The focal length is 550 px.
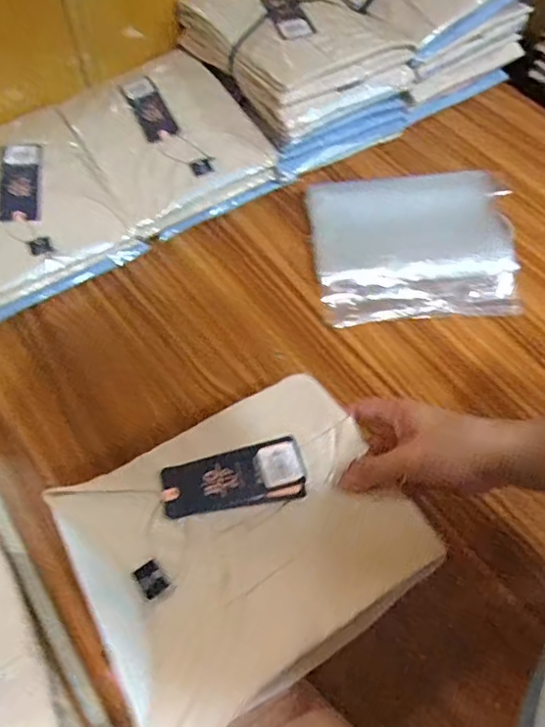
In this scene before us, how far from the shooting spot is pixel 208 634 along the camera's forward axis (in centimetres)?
41.1

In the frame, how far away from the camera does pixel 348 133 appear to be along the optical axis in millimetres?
752

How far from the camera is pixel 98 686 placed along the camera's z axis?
0.461 metres

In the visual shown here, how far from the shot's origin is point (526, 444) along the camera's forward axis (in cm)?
41.7

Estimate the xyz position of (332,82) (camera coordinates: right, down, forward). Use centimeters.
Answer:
(7.4, -34.3, 67.7)

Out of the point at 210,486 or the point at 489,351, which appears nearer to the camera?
the point at 210,486

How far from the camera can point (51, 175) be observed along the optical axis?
0.643 m

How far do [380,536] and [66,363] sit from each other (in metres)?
0.385

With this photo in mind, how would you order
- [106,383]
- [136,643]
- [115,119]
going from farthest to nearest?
1. [115,119]
2. [106,383]
3. [136,643]

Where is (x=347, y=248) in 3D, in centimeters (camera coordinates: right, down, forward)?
(9.1, -14.0, 67.5)

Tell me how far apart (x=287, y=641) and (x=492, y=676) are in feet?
0.678

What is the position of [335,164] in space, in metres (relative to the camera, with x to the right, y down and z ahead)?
(0.088, -0.277, 0.771)

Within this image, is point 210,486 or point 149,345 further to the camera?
point 149,345

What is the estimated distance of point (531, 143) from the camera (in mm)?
812

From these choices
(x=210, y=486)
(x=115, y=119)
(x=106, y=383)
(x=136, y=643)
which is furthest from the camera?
(x=115, y=119)

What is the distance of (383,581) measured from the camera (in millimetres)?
422

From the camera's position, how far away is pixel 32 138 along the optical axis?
69.8 centimetres

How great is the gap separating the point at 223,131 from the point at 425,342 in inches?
14.37

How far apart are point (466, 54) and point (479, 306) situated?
38.7 centimetres

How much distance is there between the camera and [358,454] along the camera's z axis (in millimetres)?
486

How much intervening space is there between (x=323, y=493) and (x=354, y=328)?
24.8cm

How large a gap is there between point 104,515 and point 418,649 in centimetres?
30.0

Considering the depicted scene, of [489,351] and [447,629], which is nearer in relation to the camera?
[447,629]
